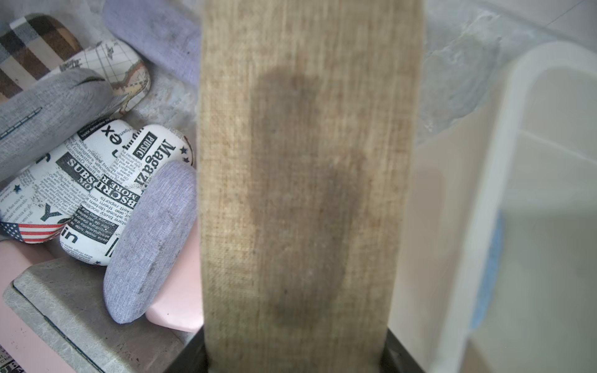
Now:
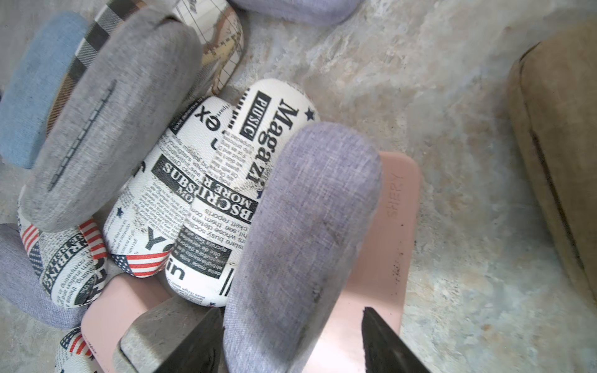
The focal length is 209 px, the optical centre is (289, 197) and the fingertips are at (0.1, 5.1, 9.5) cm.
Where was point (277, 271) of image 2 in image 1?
[142, 235]
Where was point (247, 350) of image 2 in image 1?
[119, 281]
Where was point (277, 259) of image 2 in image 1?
[143, 229]
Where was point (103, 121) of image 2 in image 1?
[25, 129]
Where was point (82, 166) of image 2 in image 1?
out of view
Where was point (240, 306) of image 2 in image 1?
[118, 257]
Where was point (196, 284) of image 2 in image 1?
[86, 246]
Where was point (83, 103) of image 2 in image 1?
[10, 115]
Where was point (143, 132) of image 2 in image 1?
[55, 139]
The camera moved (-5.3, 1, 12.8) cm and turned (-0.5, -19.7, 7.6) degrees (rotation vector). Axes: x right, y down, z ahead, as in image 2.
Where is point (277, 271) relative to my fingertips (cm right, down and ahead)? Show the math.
Match in image 1: (142, 235)
Lens distortion: small
With the camera's turn undone = (142, 235) rotated by (0.5, 19.7, -7.6) degrees = (236, 240)
Disparity in x = 236 - 277 = -41 px
Pixels from centre = 236 - 289 = -53 px
Depth = (focal length × move right - pixels from centre × move ahead) / disparity = (209 × (-5.3) - (-53) × 12.8) / (-41) = (-1107.7 - (-678.4)) / (-41) = -429.3 / (-41) = 10.5 cm
Right of the camera ≈ -0.6 cm
Down from the camera ≈ 3.4 cm
Offset = (right, down, depth) - fingertips = (-0.6, 3.4, 10.5) - (0.1, 5.1, 9.5) = (-0.7, -1.7, 1.0) cm
Would closing now pinch that exact spot? no
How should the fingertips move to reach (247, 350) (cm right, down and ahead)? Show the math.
Match in image 1: (119, 281)
Lens distortion: small
With the camera's turn undone = (119, 281) rotated by (0.5, 19.7, -7.6) degrees = (225, 278)
Disparity in y = 278 - 350 = -72 px
Pixels from centre = 278 - 197 = 81 px
Depth = (focal length × move down - pixels from centre × move ahead) / disparity = (209 × 1 - 81 × 12.8) / (-72) = (209 - 1036.8) / (-72) = -827.8 / (-72) = 11.5 cm
Right of the camera ≈ -2.3 cm
Down from the camera ≈ 7.8 cm
Offset = (right, down, depth) - fingertips = (-2.3, 7.8, 11.5) - (0.1, 5.1, 9.5) = (-2.4, 2.7, 2.0) cm
Would closing now pinch that exact spot? no
